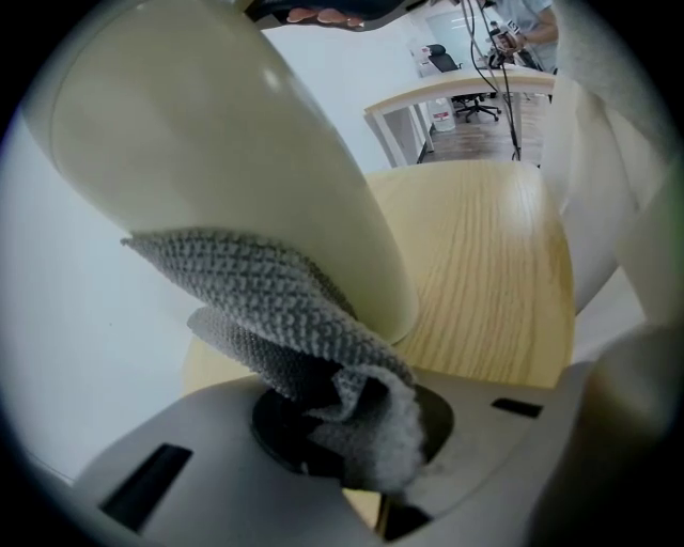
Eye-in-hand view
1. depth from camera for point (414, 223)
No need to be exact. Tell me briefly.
The camera sees point (414, 223) at a depth of 0.13 m.
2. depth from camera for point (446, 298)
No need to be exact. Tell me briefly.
The camera sees point (446, 298) at a depth of 0.09 m.
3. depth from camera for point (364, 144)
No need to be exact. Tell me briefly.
The camera sees point (364, 144) at a depth of 0.71 m.
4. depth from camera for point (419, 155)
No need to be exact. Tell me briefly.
The camera sees point (419, 155) at a depth of 1.26 m.
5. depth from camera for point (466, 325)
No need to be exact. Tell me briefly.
The camera sees point (466, 325) at a depth of 0.08 m.
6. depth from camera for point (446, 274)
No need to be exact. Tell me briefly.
The camera sees point (446, 274) at a depth of 0.10 m.
